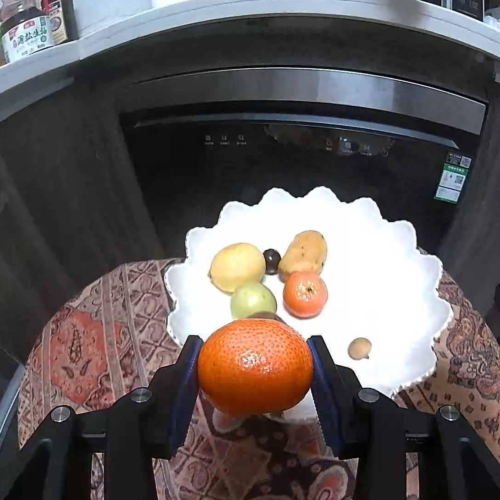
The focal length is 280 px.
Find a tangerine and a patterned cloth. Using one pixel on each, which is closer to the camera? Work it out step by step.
Tangerine: pixel (256, 365), depth ≈ 9.1 cm
Patterned cloth: pixel (256, 485), depth ≈ 19.3 cm
Depths: 9.1 < 19.3
Answer: tangerine
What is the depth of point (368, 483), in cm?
4.4
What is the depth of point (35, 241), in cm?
34.6
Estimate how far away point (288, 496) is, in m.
0.184
